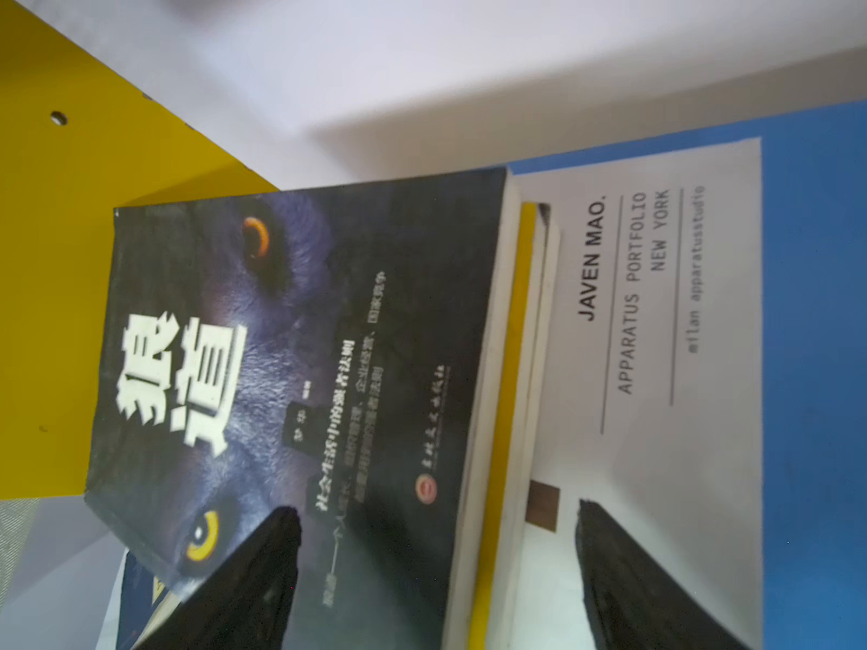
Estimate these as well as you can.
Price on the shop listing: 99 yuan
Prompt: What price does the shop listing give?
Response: The shop listing gives a price of 99 yuan.

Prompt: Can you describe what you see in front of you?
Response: I see a dark book with an animal's face and large white Chinese characters on its cover, resting beside and partly over a white item printed with "JAVEN MAO." There is a blue surface on the right, a yellow panel with a hole on the left, and a white surface behind. Two dark gripper fingers reach in from the bottom.

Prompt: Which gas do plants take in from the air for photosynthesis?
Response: Plants take in carbon dioxide for photosynthesis.

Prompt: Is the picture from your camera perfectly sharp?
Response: No, it is slightly soft, and the smaller printed text is hard to read.

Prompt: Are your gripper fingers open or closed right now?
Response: They are open.

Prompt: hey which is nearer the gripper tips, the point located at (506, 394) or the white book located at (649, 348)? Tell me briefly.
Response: I'd say the point located at (506, 394).

